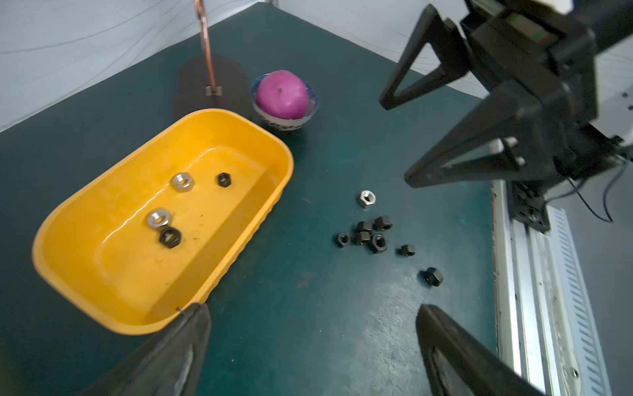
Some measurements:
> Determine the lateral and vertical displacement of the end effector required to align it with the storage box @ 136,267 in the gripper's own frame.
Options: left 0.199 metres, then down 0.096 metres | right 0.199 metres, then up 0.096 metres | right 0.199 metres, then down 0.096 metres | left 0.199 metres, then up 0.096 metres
left 0.199 metres, then down 0.096 metres
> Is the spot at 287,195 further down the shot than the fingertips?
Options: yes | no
no
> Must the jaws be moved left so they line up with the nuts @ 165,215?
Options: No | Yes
Yes
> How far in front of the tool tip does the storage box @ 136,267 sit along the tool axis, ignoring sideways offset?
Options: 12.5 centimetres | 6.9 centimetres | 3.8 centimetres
12.5 centimetres
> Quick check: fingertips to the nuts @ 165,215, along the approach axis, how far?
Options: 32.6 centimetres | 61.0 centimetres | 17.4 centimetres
17.4 centimetres
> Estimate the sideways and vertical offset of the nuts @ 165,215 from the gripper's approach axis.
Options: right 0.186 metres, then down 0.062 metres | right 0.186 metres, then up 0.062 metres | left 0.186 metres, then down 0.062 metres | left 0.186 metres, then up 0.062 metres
left 0.186 metres, then down 0.062 metres
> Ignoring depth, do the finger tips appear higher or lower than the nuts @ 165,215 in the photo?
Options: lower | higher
lower
